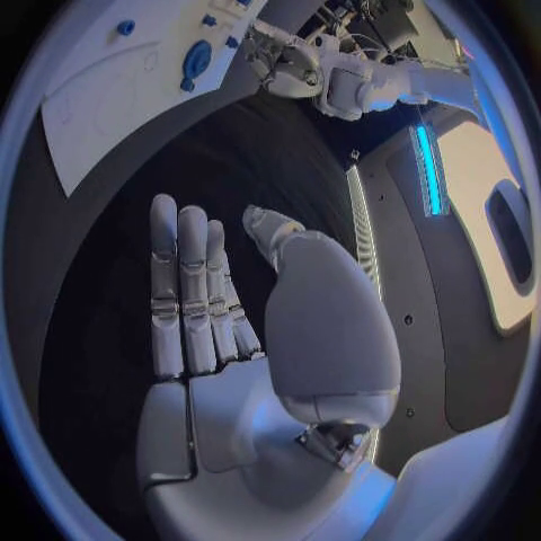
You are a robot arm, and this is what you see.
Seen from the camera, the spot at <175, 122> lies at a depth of 23 centimeters.
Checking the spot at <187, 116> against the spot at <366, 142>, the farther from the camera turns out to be the spot at <366, 142>.
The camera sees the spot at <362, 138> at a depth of 184 centimeters.
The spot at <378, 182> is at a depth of 165 centimeters.
